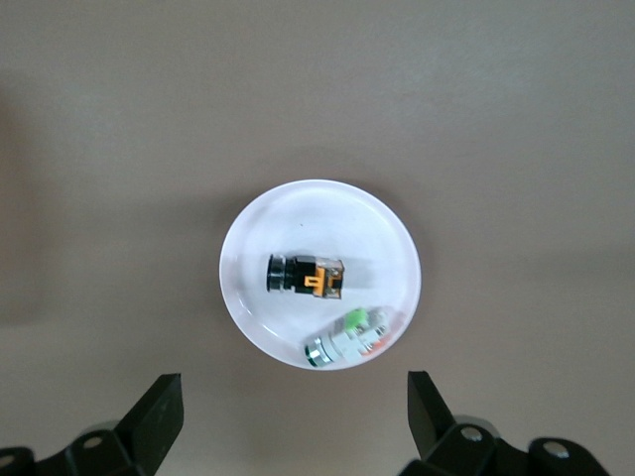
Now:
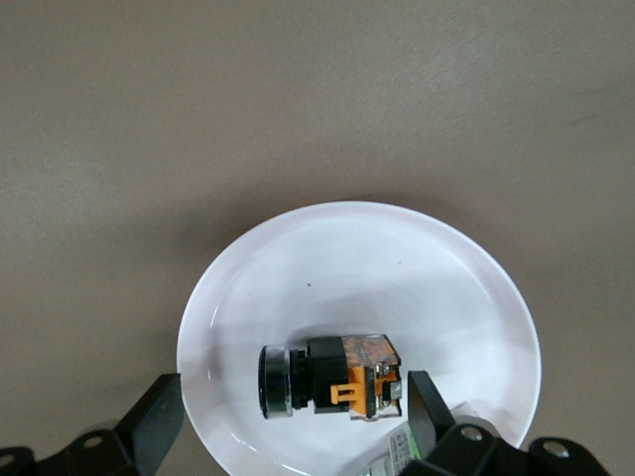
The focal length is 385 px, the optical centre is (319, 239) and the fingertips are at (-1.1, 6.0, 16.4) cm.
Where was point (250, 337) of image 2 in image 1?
[262, 252]
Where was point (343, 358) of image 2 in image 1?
[314, 263]
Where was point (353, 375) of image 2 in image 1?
[318, 272]
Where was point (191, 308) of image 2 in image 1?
[232, 231]
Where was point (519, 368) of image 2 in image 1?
[410, 288]
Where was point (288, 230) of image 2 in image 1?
[292, 192]
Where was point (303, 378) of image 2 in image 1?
[291, 272]
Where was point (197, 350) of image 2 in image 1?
[231, 255]
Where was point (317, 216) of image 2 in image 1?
[310, 186]
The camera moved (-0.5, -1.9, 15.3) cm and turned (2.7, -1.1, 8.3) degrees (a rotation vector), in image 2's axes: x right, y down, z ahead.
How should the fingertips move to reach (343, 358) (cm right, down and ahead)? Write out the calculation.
Match in image 1: (314, 263)
Lens distortion: small
With the camera's turn undone = (314, 263) rotated by (-2.7, 1.1, -8.3) degrees = (326, 281)
Disparity in y = 281 - 358 = -77 px
Pixels from centre = 281 - 239 = 42 px
Depth = (focal length · move down - pixels from centre · move ahead) / disparity = (385 · (-1.9) - 42 · 15.3) / (-77) = (-731.5 - 642.6) / (-77) = -1374.1 / (-77) = 17.8 cm
Right of the camera = (x - centre x) · depth / focal length = (343 - 319) · 17.8 / 385 = 1.1 cm
Down from the camera = (y - centre y) · depth / focal length = (358 - 239) · 17.8 / 385 = 5.5 cm
Offset = (right, down, depth) - fingertips = (1.1, 5.5, 17.8) - (-1.1, 6.0, 16.4) = (2.2, -0.5, 1.4) cm
If I closed now, would that point be between the fingertips? no
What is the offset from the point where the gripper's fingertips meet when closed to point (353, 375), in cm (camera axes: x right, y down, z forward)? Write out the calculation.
Match in image 1: (318, 272)
Lens distortion: small
With the camera's turn undone = (318, 272) rotated by (-2.7, 1.1, -8.3) degrees = (331, 290)
Disparity in y = 290 - 375 = -85 px
Pixels from centre = 290 - 239 = 51 px
Depth = (focal length · move down - pixels from centre · move ahead) / disparity = (385 · (-1.9) - 51 · 15.3) / (-85) = (-731.5 - 780.3) / (-85) = -1511.8 / (-85) = 17.8 cm
Right of the camera = (x - centre x) · depth / focal length = (353 - 319) · 17.8 / 385 = 1.6 cm
Down from the camera = (y - centre y) · depth / focal length = (375 - 239) · 17.8 / 385 = 6.3 cm
Offset = (right, down, depth) - fingertips = (1.6, 6.3, 17.8) - (-1.1, 6.0, 16.4) = (2.7, 0.3, 1.4) cm
If I closed now, would that point be between the fingertips? maybe
